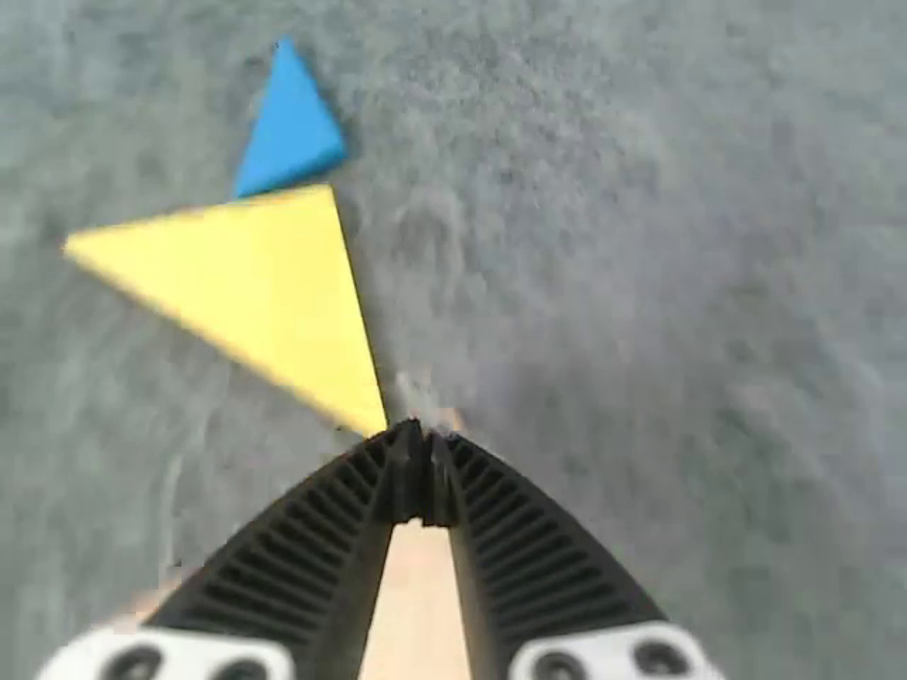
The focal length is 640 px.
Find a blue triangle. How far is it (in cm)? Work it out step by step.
Pixel: (291, 119)
Endpoints: (258, 116), (346, 143)
Size in the image = √((346 − 258)² + (143 − 116)²) = 92 px
Actual size ≈ 2.6 cm
Depth = focal length × actual size ÷ size in the image = 640 × 2.6 ÷ 92 = 18.1 cm
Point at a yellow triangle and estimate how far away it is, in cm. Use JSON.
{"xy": [262, 303], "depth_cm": 18.6}
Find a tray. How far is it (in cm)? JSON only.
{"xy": [414, 602], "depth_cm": 18.0}
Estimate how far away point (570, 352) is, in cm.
19.7
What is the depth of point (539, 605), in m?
0.085
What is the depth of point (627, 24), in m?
0.211
